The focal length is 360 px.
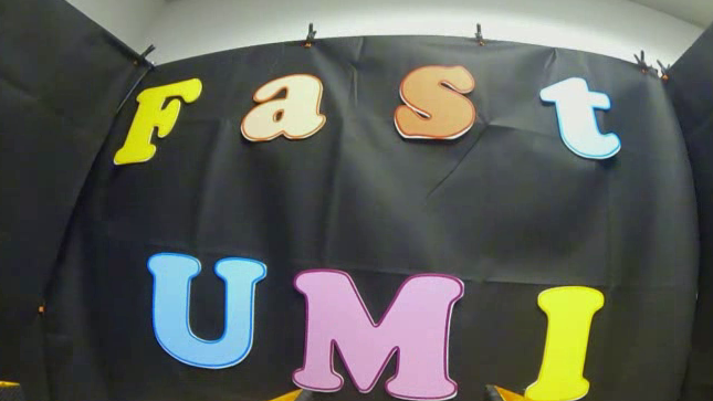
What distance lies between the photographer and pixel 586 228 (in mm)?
593

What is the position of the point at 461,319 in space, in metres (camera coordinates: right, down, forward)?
(0.186, 0.240, 0.574)

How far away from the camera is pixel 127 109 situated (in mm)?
962

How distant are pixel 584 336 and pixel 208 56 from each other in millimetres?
1364

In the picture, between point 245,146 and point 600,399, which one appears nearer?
point 600,399

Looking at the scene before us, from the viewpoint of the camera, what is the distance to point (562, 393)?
0.48 metres

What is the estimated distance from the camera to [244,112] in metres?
0.88

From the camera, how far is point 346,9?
109.8 cm

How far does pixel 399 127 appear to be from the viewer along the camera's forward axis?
0.77 metres

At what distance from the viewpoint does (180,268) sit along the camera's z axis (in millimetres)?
717

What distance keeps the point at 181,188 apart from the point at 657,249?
1.10 m

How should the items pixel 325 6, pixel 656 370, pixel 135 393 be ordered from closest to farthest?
pixel 656 370, pixel 135 393, pixel 325 6

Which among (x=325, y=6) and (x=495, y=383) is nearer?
(x=495, y=383)

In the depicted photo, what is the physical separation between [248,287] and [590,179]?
2.502 ft

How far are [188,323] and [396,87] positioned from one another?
78.4 cm

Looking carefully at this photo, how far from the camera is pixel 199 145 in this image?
84.7 centimetres

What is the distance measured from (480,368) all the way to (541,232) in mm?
315

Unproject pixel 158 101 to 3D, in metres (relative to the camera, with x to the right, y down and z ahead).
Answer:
(-0.635, -0.377, 0.959)

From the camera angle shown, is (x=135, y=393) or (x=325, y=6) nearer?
(x=135, y=393)

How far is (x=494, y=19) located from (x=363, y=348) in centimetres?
115.0

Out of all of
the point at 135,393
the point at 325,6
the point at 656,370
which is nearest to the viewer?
the point at 656,370

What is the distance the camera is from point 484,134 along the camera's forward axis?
717 mm

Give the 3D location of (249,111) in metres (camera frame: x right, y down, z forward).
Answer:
(-0.285, -0.272, 0.878)
